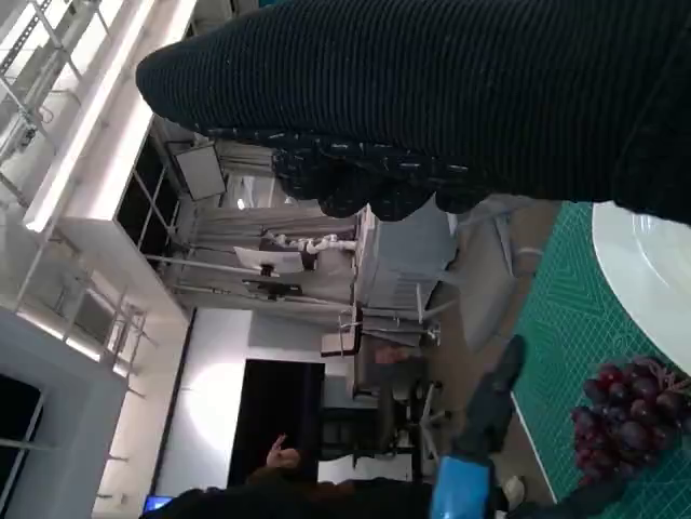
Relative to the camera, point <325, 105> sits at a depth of 3 inches.
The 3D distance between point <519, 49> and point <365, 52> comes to 1 inch.
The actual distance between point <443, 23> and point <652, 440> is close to 15 inches.
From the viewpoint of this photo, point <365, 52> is 3 inches away.
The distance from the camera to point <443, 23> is 3 inches.
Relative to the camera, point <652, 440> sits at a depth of 13 inches.
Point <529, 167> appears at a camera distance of 3 inches.
